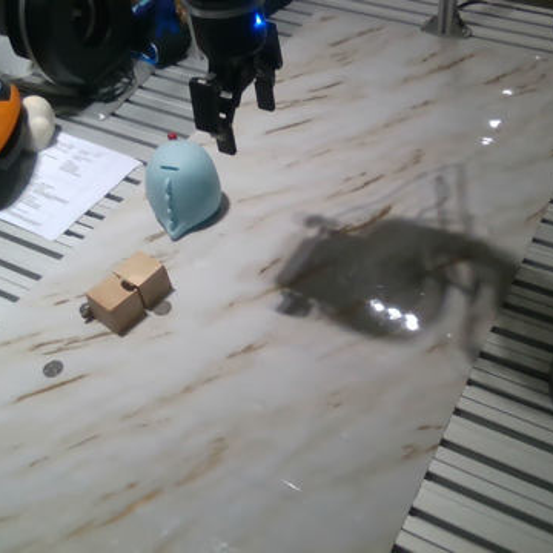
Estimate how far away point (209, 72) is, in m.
0.735
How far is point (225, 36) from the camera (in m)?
0.705
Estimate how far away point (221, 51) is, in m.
0.718
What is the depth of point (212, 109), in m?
0.734
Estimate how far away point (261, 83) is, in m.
0.834
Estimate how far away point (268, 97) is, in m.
0.845
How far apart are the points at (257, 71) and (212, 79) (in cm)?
8.9
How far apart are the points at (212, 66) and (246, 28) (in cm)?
5.7
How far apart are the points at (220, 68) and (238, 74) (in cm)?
2.5
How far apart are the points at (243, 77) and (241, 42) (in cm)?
4.8
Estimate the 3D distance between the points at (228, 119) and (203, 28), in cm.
9.8
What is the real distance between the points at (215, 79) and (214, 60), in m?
0.018
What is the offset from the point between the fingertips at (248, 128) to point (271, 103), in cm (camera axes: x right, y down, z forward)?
2.6, -3.3, 1.6
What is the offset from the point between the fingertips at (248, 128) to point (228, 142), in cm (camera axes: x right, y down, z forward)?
-1.7, 2.5, -4.3
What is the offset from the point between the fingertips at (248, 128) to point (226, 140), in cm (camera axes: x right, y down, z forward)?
-1.8, 2.4, -4.7
